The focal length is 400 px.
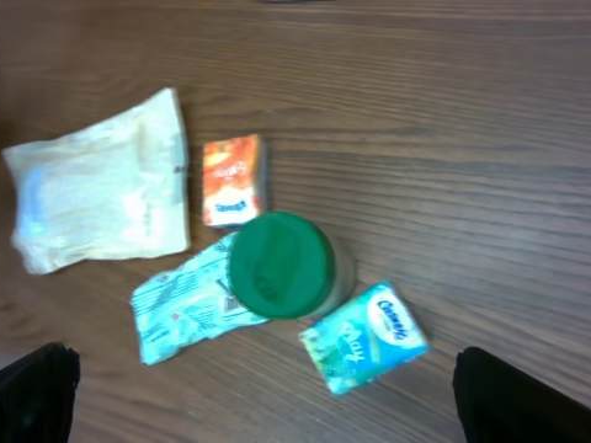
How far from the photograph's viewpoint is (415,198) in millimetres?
308

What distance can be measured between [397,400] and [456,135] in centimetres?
19.9

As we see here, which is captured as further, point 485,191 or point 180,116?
point 180,116

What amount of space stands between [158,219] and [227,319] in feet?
0.393

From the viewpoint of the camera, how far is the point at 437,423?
274 mm

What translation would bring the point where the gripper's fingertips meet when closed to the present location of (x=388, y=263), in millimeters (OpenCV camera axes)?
(75, -2, 210)

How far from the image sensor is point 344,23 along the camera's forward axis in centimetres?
35.9

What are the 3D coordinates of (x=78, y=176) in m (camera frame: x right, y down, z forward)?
(-0.215, -0.044, 0.382)

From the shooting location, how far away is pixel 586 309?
26.0 cm

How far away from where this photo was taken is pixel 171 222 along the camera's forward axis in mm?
358

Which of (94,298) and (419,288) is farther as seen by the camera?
(94,298)

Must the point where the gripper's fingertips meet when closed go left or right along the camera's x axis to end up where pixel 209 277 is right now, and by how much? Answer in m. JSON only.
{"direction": "left", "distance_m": 0.065}

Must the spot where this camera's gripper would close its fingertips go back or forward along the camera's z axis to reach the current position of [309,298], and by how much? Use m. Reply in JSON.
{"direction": "forward", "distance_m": 0.139}

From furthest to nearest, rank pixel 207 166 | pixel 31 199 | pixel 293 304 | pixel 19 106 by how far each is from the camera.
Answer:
pixel 19 106 > pixel 31 199 > pixel 207 166 > pixel 293 304

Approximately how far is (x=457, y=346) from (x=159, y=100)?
0.333 metres

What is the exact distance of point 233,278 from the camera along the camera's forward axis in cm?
25.0

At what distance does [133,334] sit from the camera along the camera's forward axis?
368mm

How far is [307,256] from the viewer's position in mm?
238

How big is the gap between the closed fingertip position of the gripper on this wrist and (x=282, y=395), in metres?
0.239

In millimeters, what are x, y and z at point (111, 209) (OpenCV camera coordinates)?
(-177, -11, 372)

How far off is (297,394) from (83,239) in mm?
252

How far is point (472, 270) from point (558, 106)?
0.428 ft

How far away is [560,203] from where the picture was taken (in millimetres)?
276

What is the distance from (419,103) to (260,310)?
8.12 inches

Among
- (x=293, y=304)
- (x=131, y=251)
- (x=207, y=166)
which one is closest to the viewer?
(x=293, y=304)

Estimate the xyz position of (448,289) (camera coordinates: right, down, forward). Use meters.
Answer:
(0.108, 0.048, 0.288)

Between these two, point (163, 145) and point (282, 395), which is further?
point (163, 145)
